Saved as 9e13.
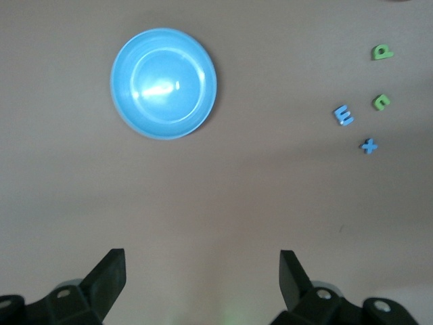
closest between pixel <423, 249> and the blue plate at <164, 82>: the blue plate at <164, 82>
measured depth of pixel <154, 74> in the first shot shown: 50.4 cm
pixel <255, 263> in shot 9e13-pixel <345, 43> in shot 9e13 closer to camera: pixel <345, 43> in shot 9e13
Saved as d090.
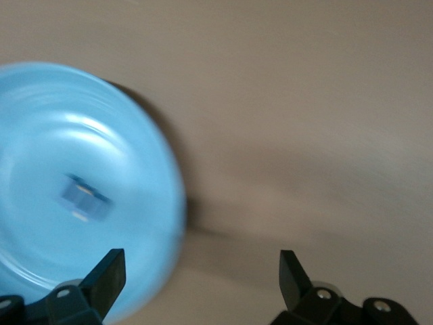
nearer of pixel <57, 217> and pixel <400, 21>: pixel <400, 21>
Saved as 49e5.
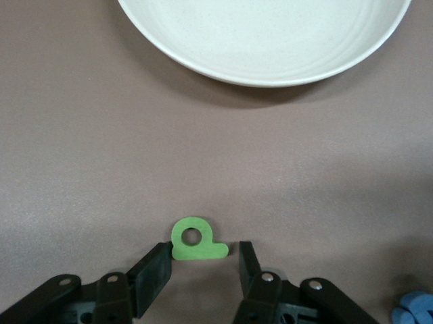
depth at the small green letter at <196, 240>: 15.6 cm
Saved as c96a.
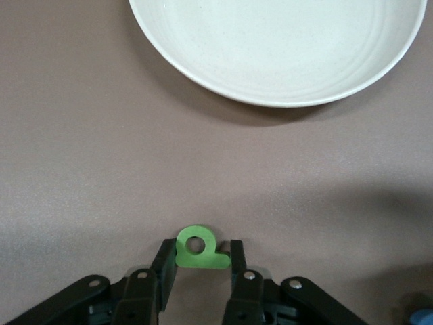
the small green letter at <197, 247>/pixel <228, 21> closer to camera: the small green letter at <197, 247>
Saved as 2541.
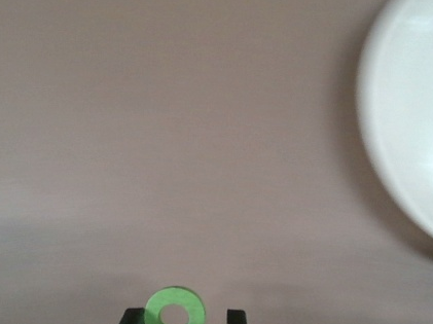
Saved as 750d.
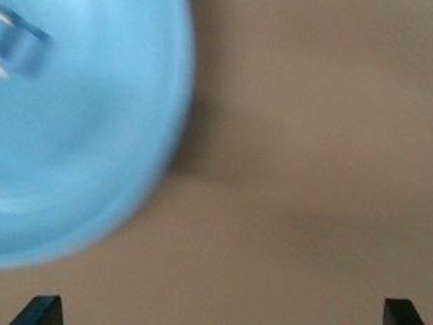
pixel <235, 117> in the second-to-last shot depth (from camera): 26.1 cm
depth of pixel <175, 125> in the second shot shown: 20.7 cm
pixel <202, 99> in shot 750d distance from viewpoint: 23.6 cm
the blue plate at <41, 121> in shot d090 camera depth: 20.8 cm
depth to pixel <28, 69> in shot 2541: 27.1 cm
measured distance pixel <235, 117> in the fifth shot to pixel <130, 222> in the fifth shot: 9.4 cm
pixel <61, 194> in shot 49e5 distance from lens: 15.7 cm
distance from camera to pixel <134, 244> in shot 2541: 24.6 cm
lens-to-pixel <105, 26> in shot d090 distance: 20.2 cm
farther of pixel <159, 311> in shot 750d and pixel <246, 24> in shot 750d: pixel <159, 311> in shot 750d
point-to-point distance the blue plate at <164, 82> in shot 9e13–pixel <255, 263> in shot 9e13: 44.4 cm
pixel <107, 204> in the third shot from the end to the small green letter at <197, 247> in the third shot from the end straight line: 6.2 cm
